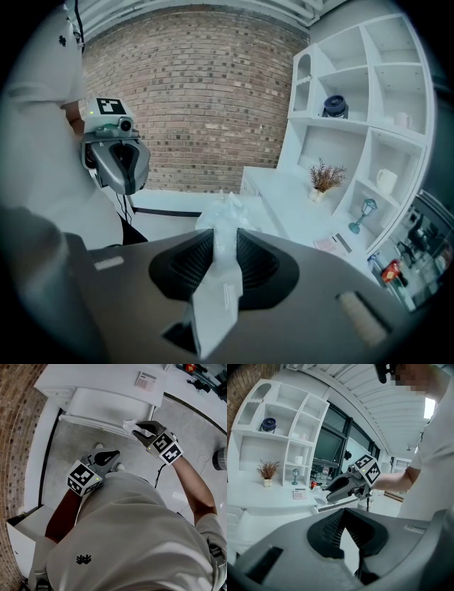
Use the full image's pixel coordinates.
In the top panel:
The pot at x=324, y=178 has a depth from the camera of 49.3 cm.
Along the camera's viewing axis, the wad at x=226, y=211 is 12.1 cm out.
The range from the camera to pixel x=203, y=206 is 134.7 cm.
